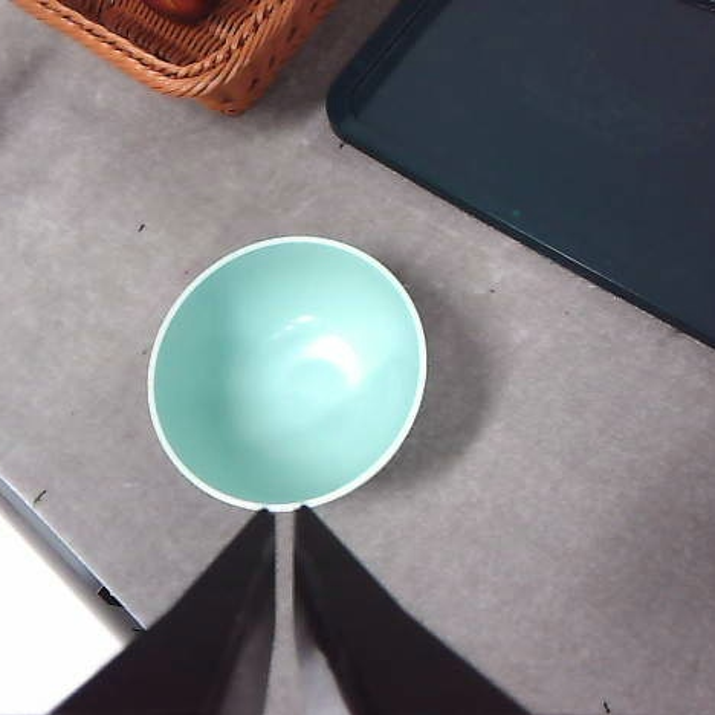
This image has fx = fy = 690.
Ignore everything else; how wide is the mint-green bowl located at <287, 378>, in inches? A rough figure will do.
5in

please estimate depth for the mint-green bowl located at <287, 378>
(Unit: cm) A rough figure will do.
34cm

